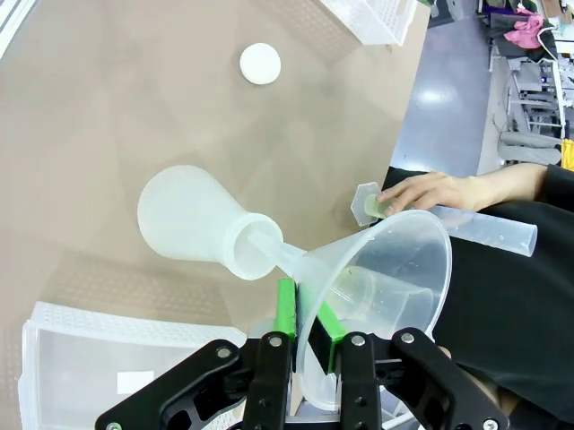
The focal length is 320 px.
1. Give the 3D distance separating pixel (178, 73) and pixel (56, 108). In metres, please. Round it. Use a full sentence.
The distance of pixel (178, 73) from pixel (56, 108) is about 0.14 metres.
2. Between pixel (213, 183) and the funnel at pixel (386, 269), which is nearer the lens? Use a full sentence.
Looking at the funnel at pixel (386, 269) and pixel (213, 183), the camera sits closer to the funnel at pixel (386, 269).
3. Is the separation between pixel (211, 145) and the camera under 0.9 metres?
Yes
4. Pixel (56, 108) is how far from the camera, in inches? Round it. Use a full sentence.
In this image, the depth of pixel (56, 108) is roughly 10 inches.
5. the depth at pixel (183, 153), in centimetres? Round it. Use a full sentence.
The range from the camera to pixel (183, 153) is 34 centimetres.
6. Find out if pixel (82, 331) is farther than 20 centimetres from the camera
Yes
